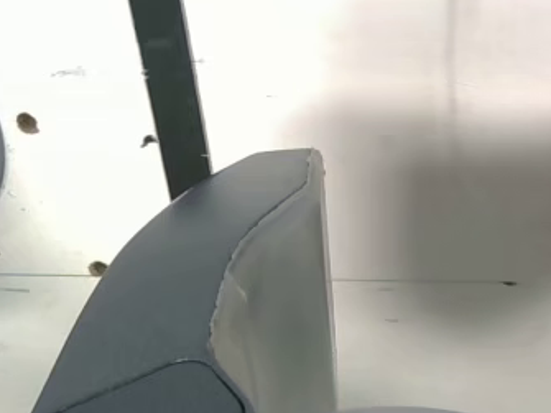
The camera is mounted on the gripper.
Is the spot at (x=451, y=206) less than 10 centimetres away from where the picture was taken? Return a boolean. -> false
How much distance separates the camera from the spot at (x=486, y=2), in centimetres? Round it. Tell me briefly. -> In camera coordinates, the spot at (x=486, y=2) has a depth of 21 centimetres.
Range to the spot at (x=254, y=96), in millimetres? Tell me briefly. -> From the viewpoint of this photo, the spot at (x=254, y=96) is 237 millimetres away.
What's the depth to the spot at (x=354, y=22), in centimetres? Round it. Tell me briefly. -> In camera coordinates, the spot at (x=354, y=22) has a depth of 22 centimetres.
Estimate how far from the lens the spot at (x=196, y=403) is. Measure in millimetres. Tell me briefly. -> The spot at (x=196, y=403) has a depth from the camera of 69 millimetres.
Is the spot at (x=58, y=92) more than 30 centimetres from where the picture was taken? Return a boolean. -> false
